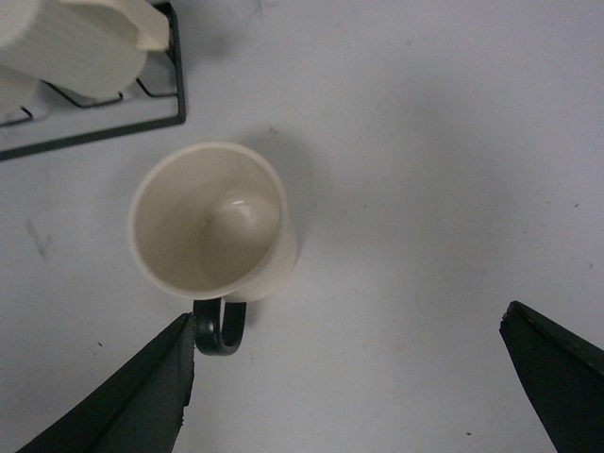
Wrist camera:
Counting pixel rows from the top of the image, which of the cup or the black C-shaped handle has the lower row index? the cup
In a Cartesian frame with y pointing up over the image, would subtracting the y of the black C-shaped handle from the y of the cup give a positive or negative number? positive
